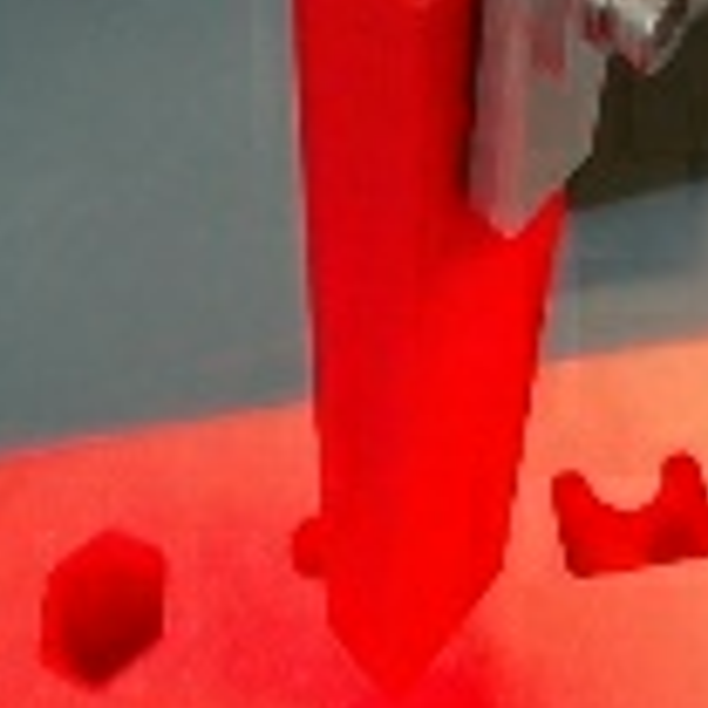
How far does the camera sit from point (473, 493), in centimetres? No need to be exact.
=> ~21 cm
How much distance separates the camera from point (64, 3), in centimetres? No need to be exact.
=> ~52 cm
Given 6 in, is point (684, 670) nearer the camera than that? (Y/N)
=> N
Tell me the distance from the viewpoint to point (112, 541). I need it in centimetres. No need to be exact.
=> ~30 cm
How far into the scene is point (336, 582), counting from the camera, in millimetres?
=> ~227 mm
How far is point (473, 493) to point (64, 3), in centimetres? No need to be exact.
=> ~38 cm
